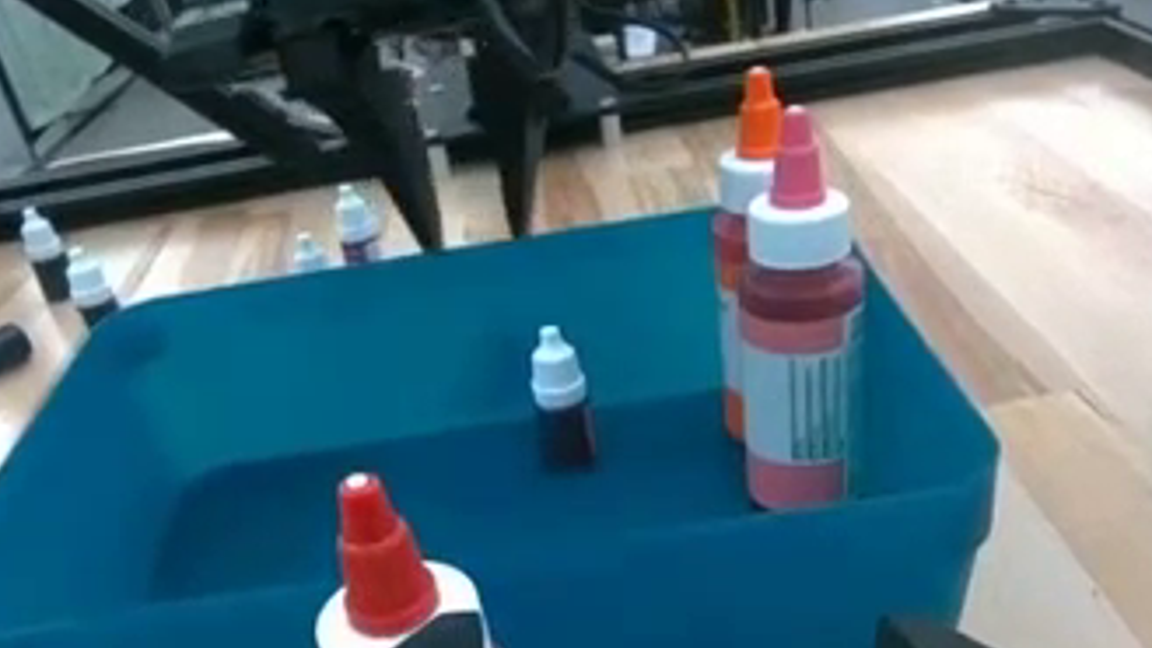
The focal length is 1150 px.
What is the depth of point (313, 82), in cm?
37.6
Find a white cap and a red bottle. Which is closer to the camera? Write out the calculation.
White cap: pixel (554, 369), depth ≈ 37.2 cm
Red bottle: pixel (796, 288), depth ≈ 30.6 cm
Depths: 30.6 < 37.2
Answer: red bottle
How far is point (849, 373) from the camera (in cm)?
32.1
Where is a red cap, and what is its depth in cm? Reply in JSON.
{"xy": [383, 572], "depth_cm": 17.2}
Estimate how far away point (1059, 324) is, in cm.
43.2
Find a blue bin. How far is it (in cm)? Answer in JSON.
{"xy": [103, 625], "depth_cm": 24.4}
